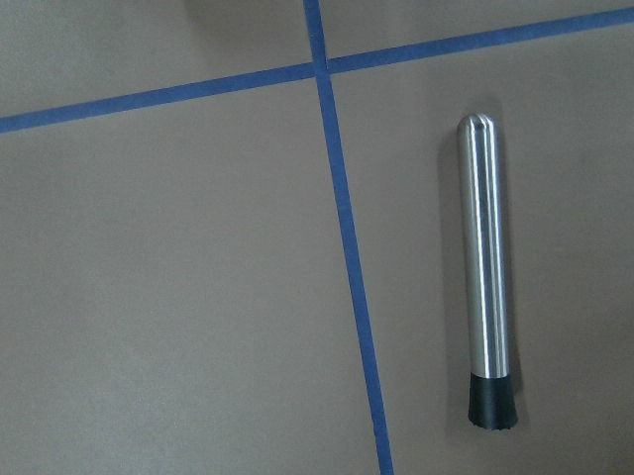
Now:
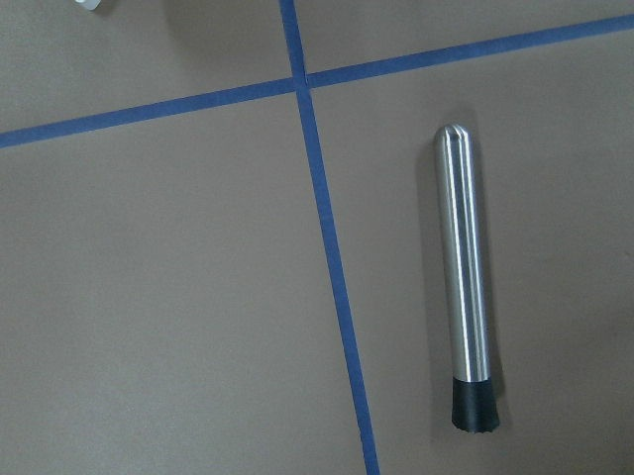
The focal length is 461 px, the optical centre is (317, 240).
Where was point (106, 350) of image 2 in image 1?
[118, 339]
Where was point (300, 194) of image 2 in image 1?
[318, 183]
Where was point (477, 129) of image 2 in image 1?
[502, 118]
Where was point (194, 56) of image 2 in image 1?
[212, 39]
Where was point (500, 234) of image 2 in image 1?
[523, 227]
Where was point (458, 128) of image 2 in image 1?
[483, 117]
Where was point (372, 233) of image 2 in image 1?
[391, 224]
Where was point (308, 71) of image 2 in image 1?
[329, 56]
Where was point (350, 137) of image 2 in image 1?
[370, 125]
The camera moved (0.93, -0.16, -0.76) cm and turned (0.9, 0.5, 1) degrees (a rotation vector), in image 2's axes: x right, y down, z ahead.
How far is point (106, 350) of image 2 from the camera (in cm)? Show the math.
Same point in image 1: (118, 339)
Lens distortion: small
Corrected for the turn = (118, 339) rotated by (-0.9, -0.5, -1) degrees = (114, 351)
Disparity in x = 114 - 106 = 8 px, too small to triangulate
Estimated depth ≈ 33.5 cm
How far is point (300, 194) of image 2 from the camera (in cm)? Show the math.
Same point in image 1: (318, 183)
Lens distortion: small
Corrected for the turn = (318, 183) rotated by (-0.9, -0.5, -1) degrees = (313, 190)
Disparity in x = 313 - 300 = 13 px
Pixels from centre = 313 - 317 = -4 px
Depth = (focal length * move right - pixels from centre * move ahead) / disparity = (461 * 0.93 - (-4) * (-0.76)) / 13 = (428.73 - 3.04) / 13 = 425.69 / 13 = 32.7 cm
